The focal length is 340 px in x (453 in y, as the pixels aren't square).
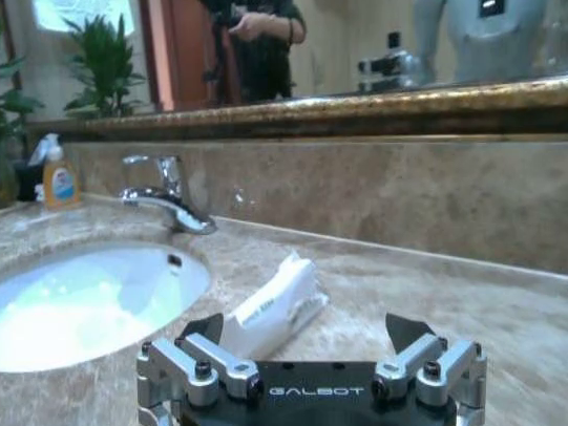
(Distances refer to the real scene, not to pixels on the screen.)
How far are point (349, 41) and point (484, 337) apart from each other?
2851 mm

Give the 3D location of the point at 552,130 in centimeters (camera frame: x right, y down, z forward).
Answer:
(31.2, -7.2, 39.0)

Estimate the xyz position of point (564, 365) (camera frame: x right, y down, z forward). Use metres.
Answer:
(0.240, 0.098, 0.288)

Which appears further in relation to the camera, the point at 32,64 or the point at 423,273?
the point at 32,64

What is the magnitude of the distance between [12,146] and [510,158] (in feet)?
4.355

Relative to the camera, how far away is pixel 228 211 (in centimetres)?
72.5

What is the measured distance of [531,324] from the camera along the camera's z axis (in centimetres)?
33.7

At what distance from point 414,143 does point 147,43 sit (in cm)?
160.2

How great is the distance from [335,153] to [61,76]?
52.37 inches

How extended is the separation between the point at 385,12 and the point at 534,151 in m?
2.586

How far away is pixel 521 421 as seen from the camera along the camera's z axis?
24.8 centimetres

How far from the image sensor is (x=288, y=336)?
352mm

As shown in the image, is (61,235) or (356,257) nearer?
(356,257)

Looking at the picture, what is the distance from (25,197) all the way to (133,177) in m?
0.446

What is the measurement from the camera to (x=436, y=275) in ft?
1.450

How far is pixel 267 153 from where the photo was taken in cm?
64.2

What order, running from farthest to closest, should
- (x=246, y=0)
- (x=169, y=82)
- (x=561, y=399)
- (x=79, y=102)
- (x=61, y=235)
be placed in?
1. (x=169, y=82)
2. (x=246, y=0)
3. (x=79, y=102)
4. (x=61, y=235)
5. (x=561, y=399)

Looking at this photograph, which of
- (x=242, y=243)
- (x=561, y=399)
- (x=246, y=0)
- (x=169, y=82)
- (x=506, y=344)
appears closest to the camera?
(x=561, y=399)

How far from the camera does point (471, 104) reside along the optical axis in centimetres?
42.6

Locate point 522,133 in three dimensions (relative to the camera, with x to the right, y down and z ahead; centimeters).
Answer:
(28.9, -7.2, 40.9)

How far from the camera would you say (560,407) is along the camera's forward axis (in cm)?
25.3

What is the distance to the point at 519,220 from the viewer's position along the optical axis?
0.421 meters
